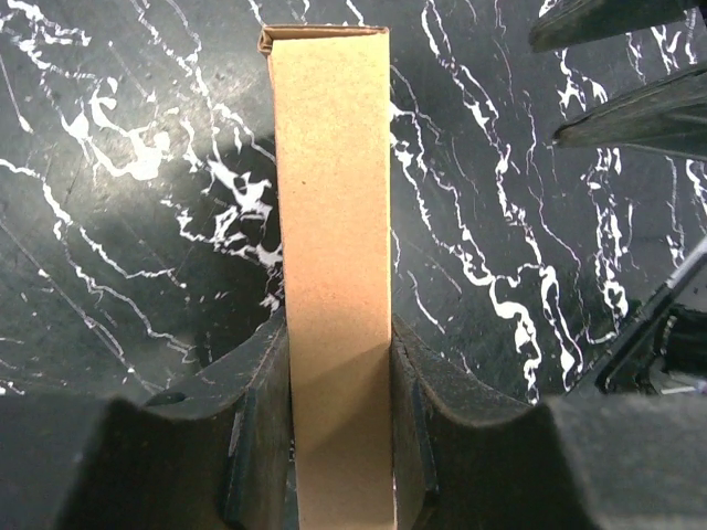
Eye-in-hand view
What's the depth of the point at x=362, y=113 in this frame? 4.1 inches
The point at x=34, y=78 vs the point at x=422, y=447: is the first one farther from the camera? Return a boolean. True
How distant is the point at x=30, y=223 from the point at x=635, y=131? 9.9 inches
Work out which of the point at x=635, y=131 and the point at x=130, y=93 is closer to the camera. The point at x=635, y=131
Give the 3D distance separating the point at x=34, y=78 and the point at x=130, y=93. 1.4 inches
